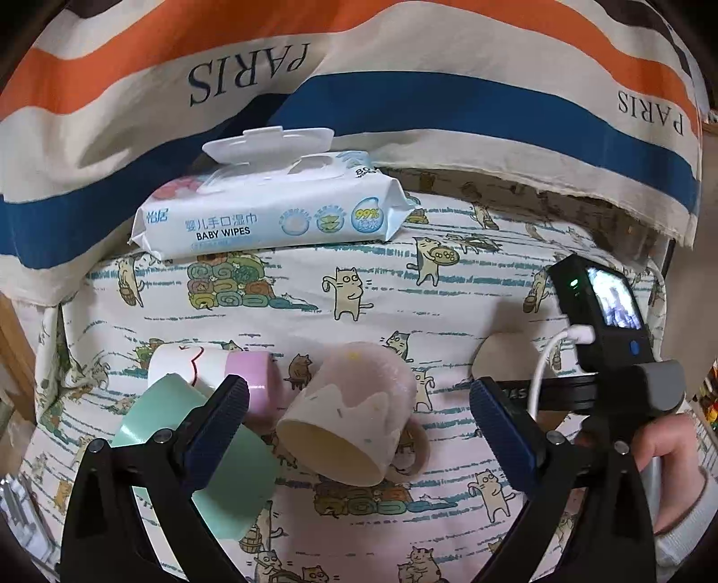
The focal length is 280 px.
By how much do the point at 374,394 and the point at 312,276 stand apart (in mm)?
101

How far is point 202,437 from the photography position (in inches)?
2.69

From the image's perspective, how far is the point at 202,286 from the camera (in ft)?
0.66

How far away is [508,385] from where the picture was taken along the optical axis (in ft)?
0.55

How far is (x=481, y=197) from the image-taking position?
344 mm

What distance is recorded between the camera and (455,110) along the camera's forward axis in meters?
0.21

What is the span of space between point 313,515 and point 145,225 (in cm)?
25.1

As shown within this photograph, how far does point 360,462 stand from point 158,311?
21.2cm

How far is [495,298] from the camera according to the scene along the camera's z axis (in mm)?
244

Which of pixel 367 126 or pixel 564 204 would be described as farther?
pixel 564 204

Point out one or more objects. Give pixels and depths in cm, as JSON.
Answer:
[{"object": "pink mug", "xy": [355, 413], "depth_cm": 15.8}]

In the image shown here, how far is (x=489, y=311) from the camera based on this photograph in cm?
25.1

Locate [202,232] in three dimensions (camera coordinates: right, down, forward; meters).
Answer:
(-0.108, -0.047, 0.166)

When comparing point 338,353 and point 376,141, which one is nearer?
point 338,353

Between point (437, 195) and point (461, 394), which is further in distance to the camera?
point (437, 195)

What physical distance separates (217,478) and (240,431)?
0.134 feet

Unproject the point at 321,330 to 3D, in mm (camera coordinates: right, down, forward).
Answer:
(-32, 27, 242)

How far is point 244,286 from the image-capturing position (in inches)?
8.30
